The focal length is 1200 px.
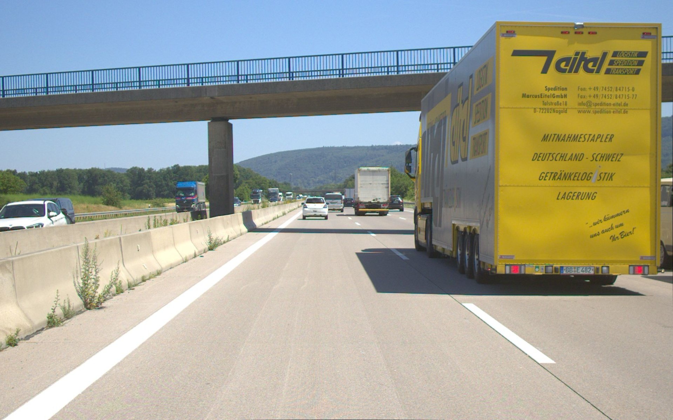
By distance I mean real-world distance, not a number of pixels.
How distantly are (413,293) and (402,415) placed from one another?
1003cm

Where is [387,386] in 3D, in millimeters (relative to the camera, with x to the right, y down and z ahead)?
(426, 1428, 9522)

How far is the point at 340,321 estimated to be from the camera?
14358mm

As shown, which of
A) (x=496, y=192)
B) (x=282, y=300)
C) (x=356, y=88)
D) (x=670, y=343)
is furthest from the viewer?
(x=356, y=88)

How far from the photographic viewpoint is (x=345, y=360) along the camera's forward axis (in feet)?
36.1

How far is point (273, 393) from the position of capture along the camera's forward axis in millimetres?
9132

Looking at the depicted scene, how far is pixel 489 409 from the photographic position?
8.50 m

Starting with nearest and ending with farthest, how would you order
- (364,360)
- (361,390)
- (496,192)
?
(361,390), (364,360), (496,192)

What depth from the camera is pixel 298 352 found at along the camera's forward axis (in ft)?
38.0

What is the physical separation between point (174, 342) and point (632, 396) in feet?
16.8

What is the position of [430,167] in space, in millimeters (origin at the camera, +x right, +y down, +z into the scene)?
(2591, -1016, 32397)

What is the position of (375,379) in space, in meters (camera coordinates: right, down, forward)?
(0.34, 1.43, 9.96)

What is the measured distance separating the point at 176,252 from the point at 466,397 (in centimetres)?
1662

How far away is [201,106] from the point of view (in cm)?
5345

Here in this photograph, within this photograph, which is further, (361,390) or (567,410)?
(361,390)

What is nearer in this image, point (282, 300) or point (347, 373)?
point (347, 373)

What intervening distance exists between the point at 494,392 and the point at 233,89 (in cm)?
4278

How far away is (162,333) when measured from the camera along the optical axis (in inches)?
514

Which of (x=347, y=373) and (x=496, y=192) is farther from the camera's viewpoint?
(x=496, y=192)

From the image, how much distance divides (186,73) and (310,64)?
5815mm

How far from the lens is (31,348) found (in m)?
11.8

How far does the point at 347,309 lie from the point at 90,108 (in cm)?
4163

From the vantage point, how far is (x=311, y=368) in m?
10.5
